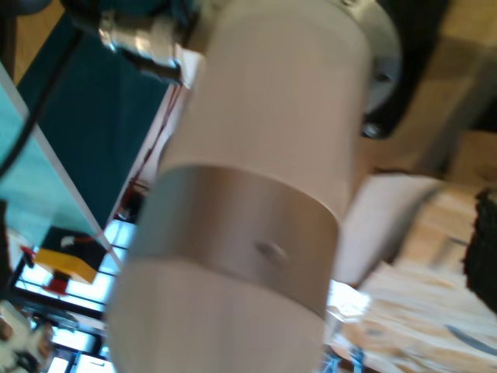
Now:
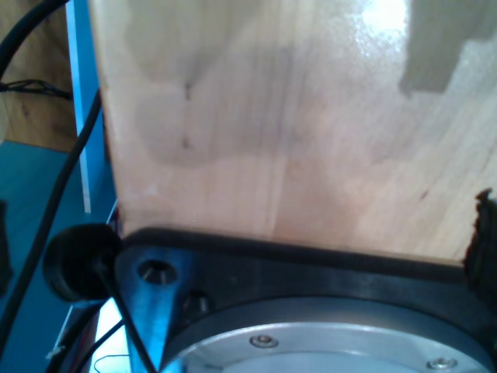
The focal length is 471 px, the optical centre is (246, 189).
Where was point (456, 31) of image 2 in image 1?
out of view
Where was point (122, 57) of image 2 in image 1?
out of view
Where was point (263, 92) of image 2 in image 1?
out of view
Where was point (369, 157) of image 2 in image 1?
out of view
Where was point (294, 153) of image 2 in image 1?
out of view
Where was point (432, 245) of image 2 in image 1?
out of view
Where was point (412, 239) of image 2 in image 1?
out of view
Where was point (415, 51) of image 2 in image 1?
out of view
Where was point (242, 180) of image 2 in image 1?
out of view
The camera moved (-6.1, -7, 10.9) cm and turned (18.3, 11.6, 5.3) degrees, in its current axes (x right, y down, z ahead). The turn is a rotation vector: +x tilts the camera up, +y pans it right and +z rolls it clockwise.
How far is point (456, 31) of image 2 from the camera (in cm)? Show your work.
Match in image 1: out of view, so can't triangulate
Estimated depth ~ 9.1 cm
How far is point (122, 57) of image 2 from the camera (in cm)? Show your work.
Match in image 1: out of view, so can't triangulate
Estimated depth ~ 10.1 cm
